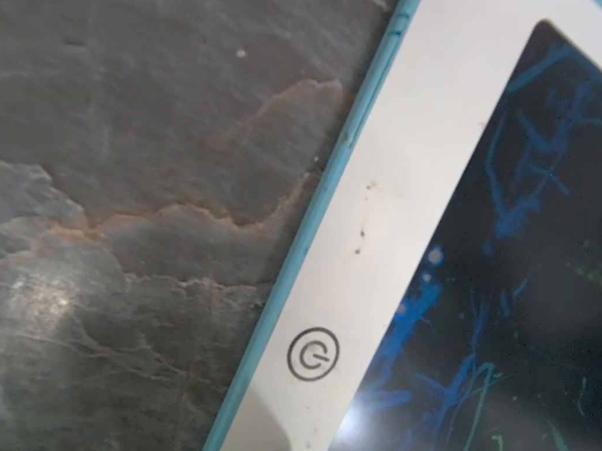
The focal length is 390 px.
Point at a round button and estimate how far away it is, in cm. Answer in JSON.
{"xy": [313, 351], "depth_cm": 9.2}
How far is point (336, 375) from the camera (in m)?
0.095
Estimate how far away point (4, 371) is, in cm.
8.0
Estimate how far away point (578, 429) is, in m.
0.122
